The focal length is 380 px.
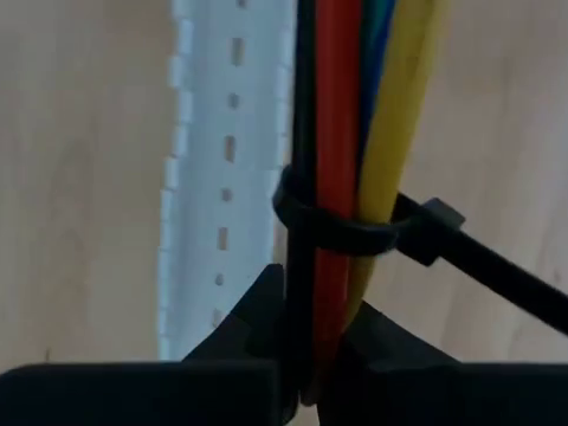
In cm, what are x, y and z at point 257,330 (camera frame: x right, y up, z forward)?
(-0.5, -2.1, 6.7)

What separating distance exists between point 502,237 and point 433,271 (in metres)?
0.044

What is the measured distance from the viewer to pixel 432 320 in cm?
23.9

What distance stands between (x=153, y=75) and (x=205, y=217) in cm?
7.9

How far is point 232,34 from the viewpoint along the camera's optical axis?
19.0 cm

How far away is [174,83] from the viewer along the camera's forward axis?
0.646ft

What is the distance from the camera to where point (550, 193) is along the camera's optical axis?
22.7 cm

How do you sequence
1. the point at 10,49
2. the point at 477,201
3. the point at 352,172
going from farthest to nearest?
the point at 477,201 > the point at 10,49 > the point at 352,172

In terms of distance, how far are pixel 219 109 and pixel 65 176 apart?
0.093 m

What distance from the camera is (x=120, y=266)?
0.217 meters

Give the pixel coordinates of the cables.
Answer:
[350,118]

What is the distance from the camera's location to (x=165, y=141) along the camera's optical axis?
0.668 feet

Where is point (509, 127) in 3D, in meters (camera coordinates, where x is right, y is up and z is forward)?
(0.122, 0.047, 0.216)

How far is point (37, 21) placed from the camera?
18.5 centimetres

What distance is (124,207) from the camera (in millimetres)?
210

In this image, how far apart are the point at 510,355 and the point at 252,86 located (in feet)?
0.744

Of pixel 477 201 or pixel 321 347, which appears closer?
pixel 321 347
